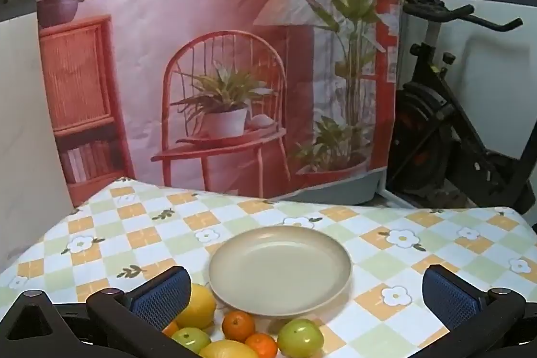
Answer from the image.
What distance is the beige plate at [276, 270] from the camera at in centimeters?
approx. 50.3 cm
How far is the exercise bike at [436, 149] to the lemon at [199, 313] in centimeters?
approx. 126.9 cm
Verify: width of the beige plate at [276, 270] > 40 cm? Reply YES or NO.
NO
Work out how far the green round fruit at [300, 339] is from the beige plate at [276, 270]. (in centimeters)
approx. 16.3 cm
